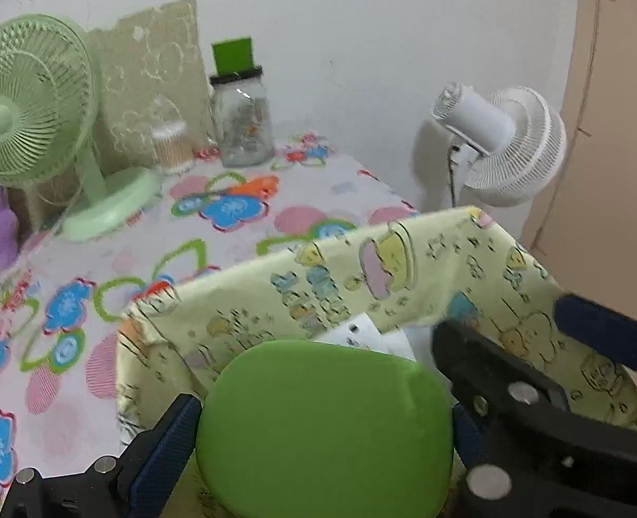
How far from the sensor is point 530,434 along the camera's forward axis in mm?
45

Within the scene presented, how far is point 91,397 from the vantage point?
0.623 ft

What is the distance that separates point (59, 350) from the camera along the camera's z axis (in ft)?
0.73

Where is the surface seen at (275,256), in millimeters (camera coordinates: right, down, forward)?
(-19, -1, 142)

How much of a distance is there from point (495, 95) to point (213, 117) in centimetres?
59.1

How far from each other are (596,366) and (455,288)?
10.2 cm

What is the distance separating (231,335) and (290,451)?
3.05 inches

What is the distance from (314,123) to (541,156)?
1.428ft

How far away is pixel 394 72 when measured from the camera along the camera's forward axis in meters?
0.58

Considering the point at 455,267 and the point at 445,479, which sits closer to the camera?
the point at 445,479

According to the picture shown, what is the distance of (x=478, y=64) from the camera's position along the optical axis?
62.8 cm

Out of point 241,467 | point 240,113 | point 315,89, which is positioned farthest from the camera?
point 315,89

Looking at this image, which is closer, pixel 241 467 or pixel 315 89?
pixel 241 467

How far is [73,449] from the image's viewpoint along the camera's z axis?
15.6 cm

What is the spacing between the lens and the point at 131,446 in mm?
67

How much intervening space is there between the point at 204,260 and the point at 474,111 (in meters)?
0.53

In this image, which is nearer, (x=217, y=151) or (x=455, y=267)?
(x=455, y=267)

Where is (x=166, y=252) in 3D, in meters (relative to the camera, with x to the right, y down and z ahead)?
(-0.159, -0.011, 0.312)

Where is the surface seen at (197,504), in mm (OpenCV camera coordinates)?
(-50, 96, 95)

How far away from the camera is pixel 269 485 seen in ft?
0.26

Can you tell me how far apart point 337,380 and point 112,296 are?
27.0 cm

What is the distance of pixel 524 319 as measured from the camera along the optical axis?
14.0 centimetres

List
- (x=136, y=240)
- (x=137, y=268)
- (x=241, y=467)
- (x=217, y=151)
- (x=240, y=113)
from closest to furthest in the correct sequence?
(x=241, y=467) → (x=137, y=268) → (x=136, y=240) → (x=240, y=113) → (x=217, y=151)
